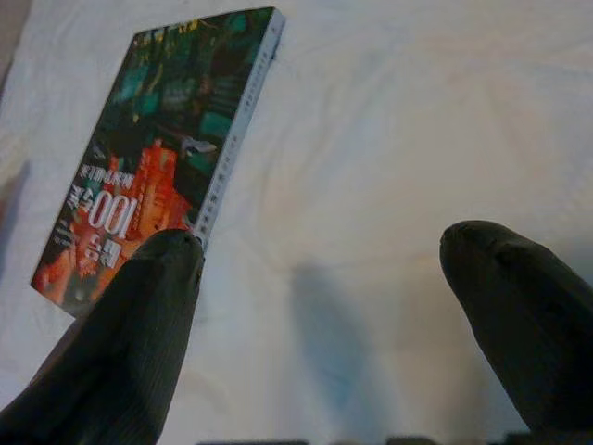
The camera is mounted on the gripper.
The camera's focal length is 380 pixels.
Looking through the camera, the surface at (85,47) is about 0.381 m away.
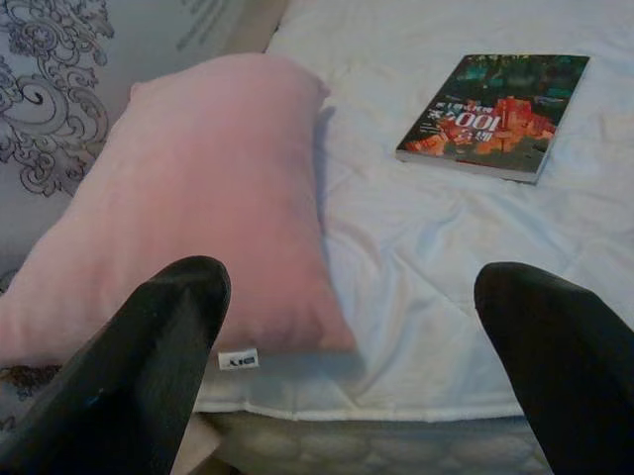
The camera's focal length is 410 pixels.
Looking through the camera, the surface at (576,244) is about 0.327 m away.
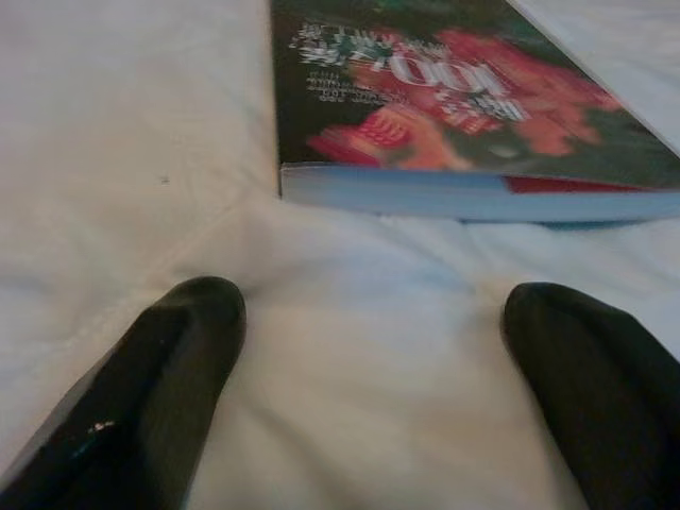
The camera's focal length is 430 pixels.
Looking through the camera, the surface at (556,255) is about 0.129 m away.
